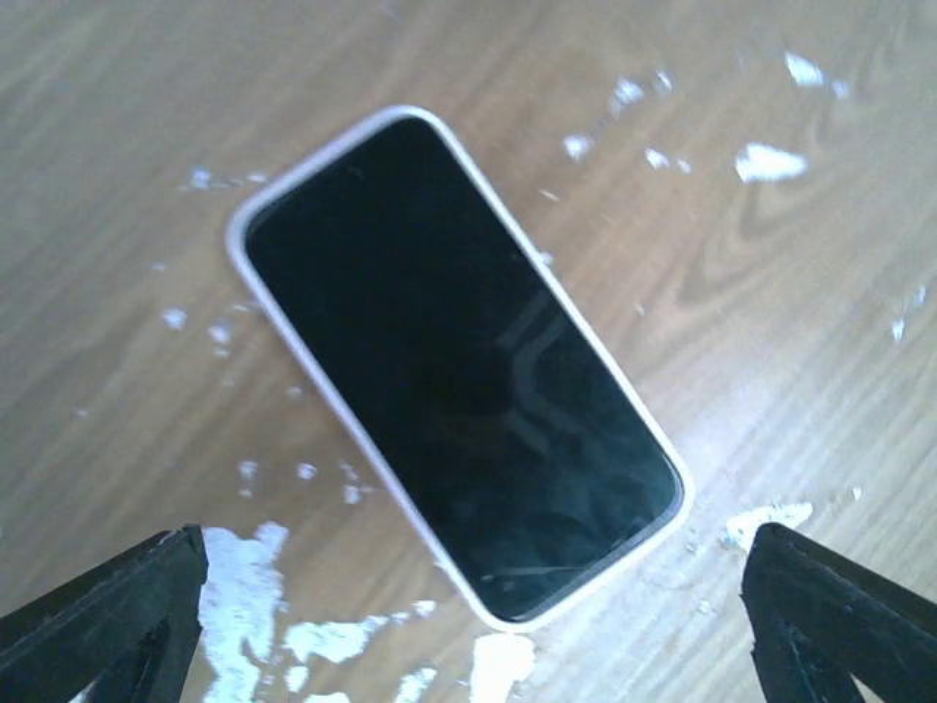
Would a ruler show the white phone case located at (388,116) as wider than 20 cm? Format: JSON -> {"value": false}
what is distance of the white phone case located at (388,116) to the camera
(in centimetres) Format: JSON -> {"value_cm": 17.7}
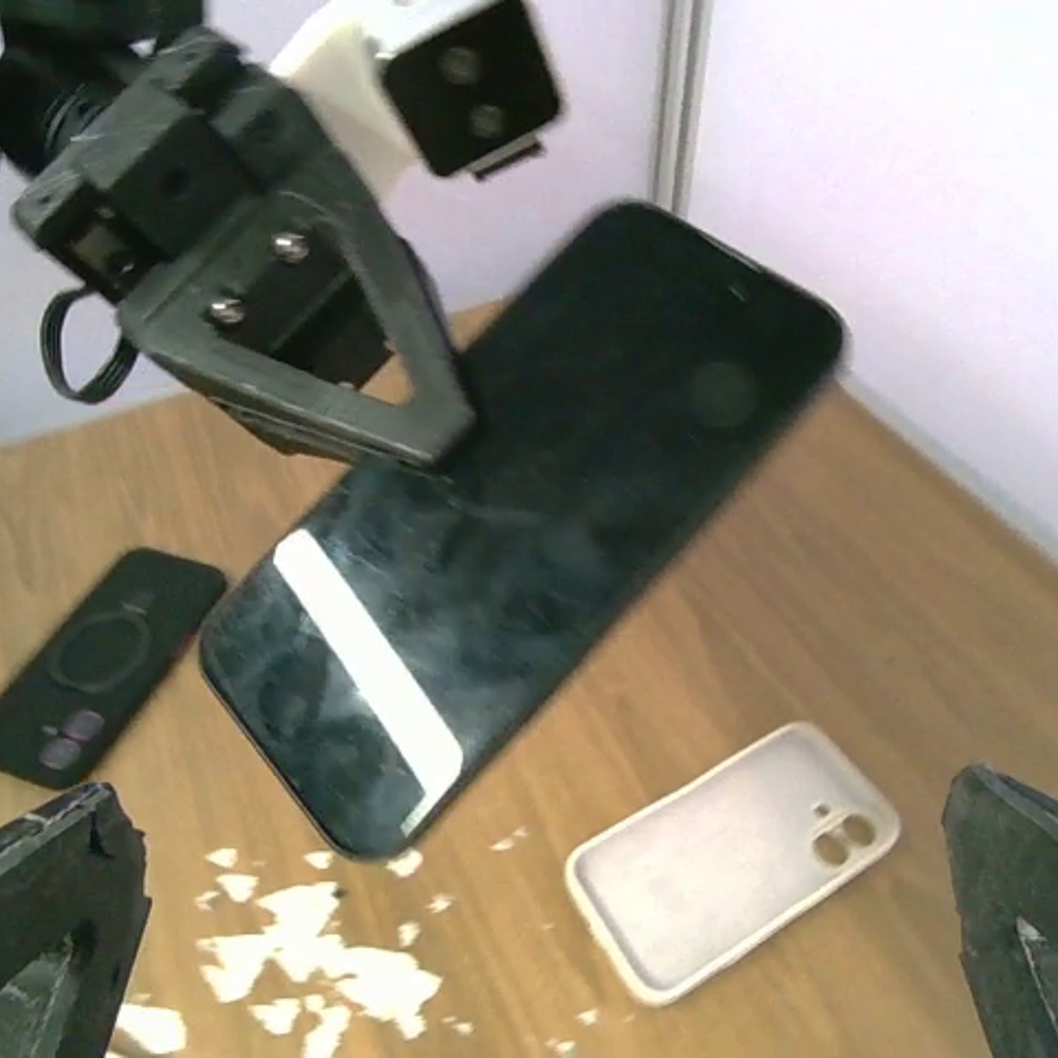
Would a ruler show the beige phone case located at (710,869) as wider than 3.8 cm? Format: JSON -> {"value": true}
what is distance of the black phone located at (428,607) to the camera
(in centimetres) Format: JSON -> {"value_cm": 17.6}
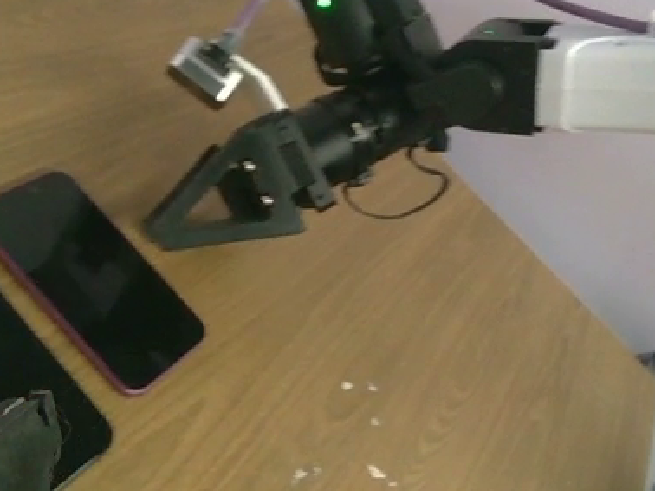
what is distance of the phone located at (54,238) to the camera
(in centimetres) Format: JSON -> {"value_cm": 40.7}
